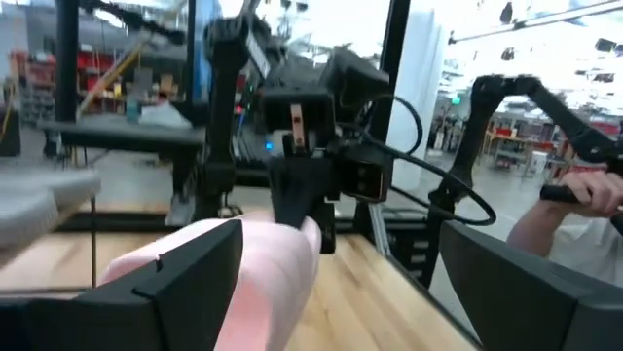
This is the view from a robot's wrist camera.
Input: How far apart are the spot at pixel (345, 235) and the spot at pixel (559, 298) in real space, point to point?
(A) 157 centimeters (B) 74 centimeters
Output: B
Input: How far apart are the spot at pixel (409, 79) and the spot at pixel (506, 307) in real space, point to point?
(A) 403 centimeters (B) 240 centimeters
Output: A
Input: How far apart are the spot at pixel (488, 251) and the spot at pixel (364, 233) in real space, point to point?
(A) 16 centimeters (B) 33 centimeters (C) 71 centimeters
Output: C
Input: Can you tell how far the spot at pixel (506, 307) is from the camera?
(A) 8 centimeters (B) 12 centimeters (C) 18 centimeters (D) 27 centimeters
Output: A
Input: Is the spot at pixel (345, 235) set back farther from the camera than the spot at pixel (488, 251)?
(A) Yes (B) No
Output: A
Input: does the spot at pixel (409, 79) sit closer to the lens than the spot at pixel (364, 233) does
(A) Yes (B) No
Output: B
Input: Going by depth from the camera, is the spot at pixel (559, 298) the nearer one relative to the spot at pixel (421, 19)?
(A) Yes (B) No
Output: A
